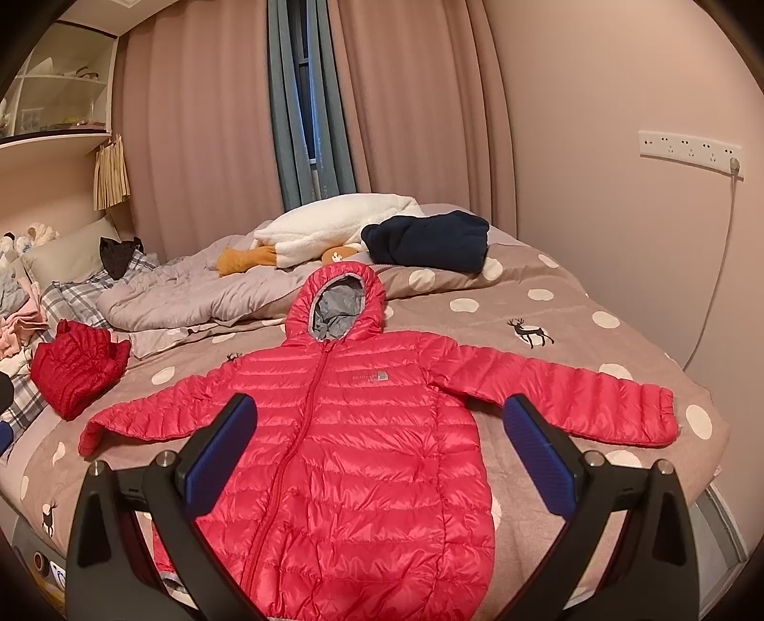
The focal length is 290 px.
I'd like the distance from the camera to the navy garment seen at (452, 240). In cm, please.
It's about 66.3 centimetres away.
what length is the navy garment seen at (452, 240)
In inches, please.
close to 12.1 inches
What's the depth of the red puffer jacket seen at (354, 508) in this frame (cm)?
It's about 23.1 centimetres away.
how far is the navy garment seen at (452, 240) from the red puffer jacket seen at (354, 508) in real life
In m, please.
About 0.591 metres, straight-line.
